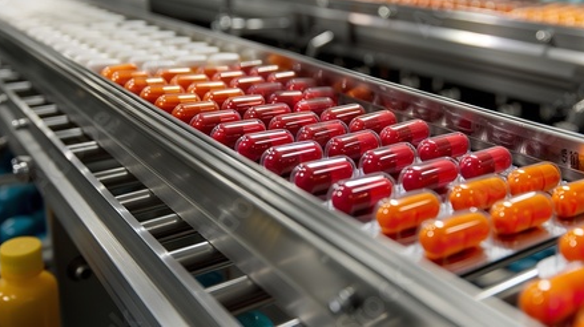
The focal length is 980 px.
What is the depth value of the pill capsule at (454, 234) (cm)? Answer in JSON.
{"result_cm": 28.2}
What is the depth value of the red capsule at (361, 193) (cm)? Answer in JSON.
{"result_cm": 30.8}
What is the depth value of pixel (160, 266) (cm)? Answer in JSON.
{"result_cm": 32.3}
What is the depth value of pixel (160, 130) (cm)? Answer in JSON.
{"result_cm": 36.6}
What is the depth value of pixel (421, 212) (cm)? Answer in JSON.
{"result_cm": 30.0}
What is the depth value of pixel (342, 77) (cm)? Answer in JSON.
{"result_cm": 44.2}
